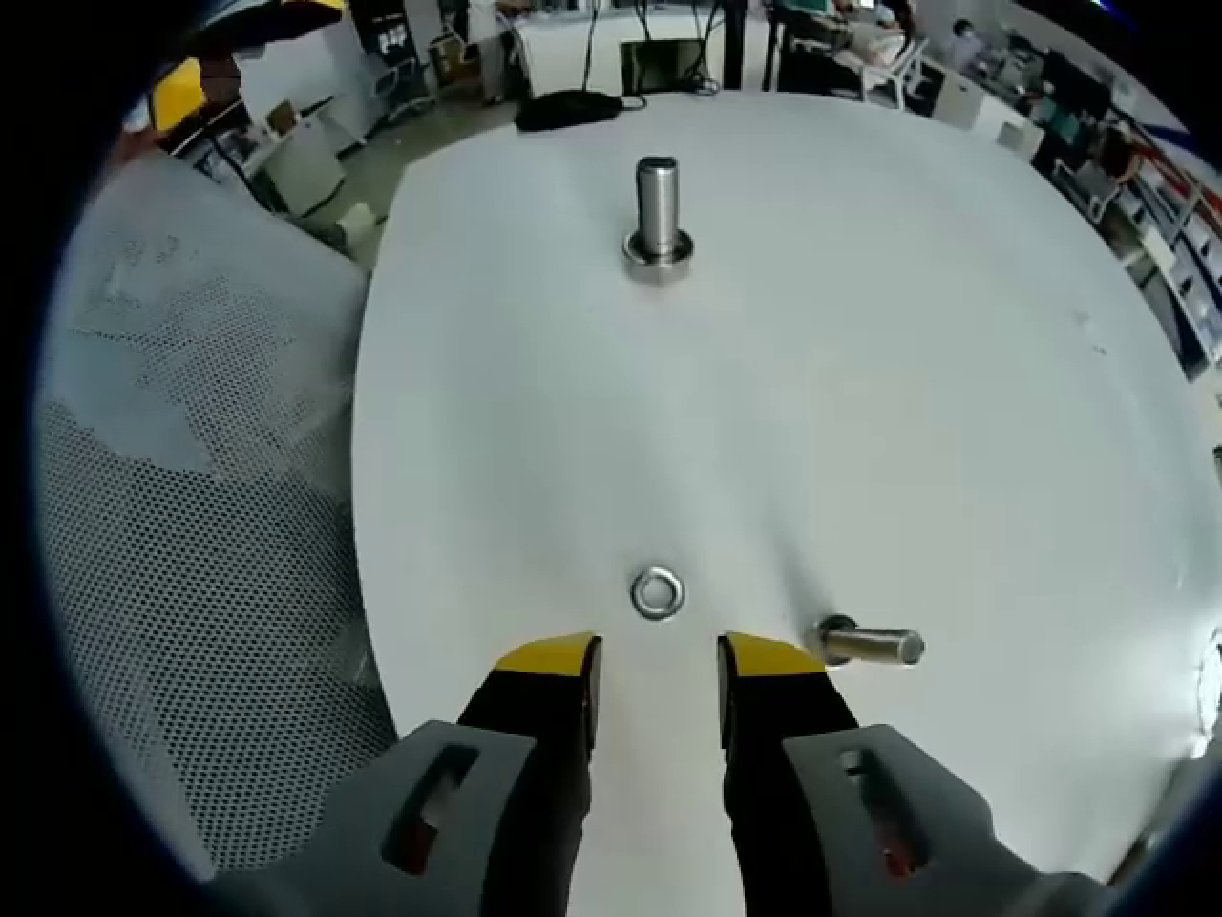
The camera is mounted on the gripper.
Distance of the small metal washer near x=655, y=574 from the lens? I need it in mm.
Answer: 145
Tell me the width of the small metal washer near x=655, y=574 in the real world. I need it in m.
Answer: 0.020
